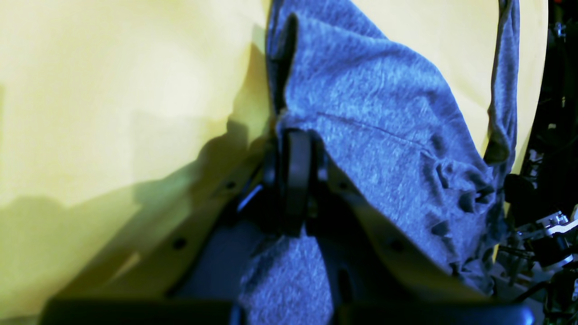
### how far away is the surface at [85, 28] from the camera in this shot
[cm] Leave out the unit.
7.1

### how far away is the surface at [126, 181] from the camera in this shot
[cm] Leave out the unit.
8.6

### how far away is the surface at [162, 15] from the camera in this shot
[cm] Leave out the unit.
8.3

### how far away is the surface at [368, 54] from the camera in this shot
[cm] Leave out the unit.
13.1

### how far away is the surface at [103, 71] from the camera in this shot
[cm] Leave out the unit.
7.6

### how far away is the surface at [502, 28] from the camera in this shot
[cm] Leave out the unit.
28.9

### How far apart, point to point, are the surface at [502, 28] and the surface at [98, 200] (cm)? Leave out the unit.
41.7

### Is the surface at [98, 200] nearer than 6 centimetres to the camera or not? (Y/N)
N

